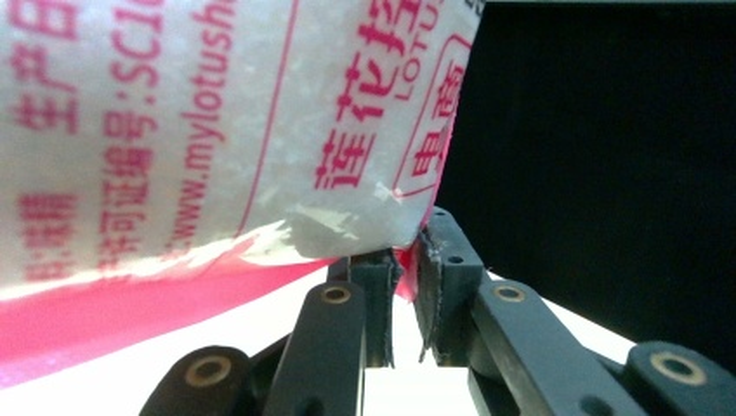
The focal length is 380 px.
**Question:** Could you estimate how far the spot at x=490, y=359 is from the camera?
A. 177 mm B. 113 mm C. 72 mm
**Answer:** C

**Question:** In this picture, how far from the camera is the spot at x=433, y=307?
A. 229 mm B. 84 mm C. 139 mm D. 51 mm
**Answer:** B

**Question:** Does the spot at x=195, y=335 appear deeper in the image than the spot at x=490, y=293?
A. Yes B. No
**Answer:** A

